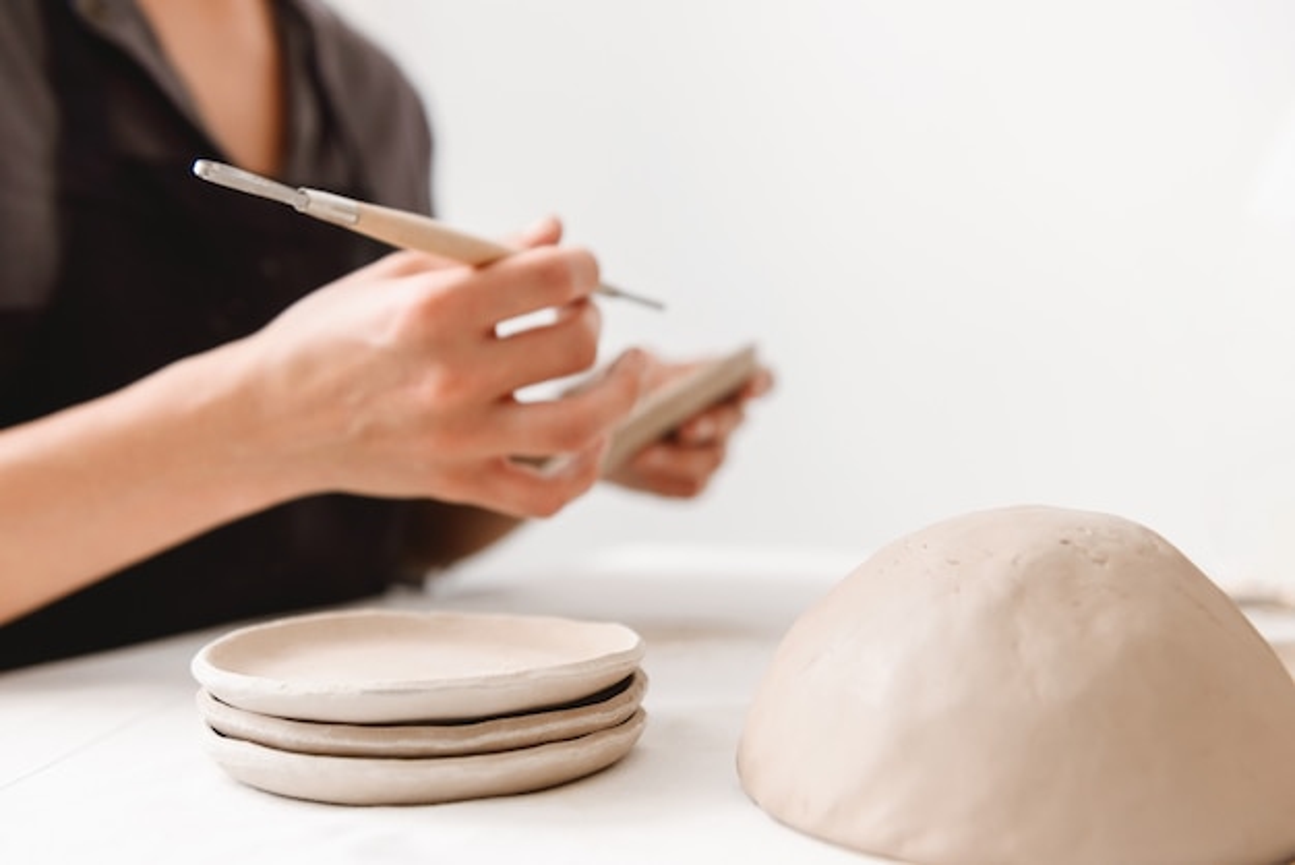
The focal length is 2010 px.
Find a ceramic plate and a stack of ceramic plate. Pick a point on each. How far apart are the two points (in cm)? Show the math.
Ceramic plate: at (412, 665), depth ≈ 68.4 cm
Stack of ceramic plate: at (420, 702), depth ≈ 61.6 cm
Difference in the image plane ≈ 1.1 cm
Depth difference = 68.4 − 61.6 = 6.8 cm
Distance = √(difference in the image plane² + depth difference²) = √(1.1² + 6.8²) = 6.9 cm
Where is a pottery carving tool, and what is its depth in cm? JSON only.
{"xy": [379, 222], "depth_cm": 71.4}
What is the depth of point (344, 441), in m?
0.78
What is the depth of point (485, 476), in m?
0.82
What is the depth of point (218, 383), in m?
0.78
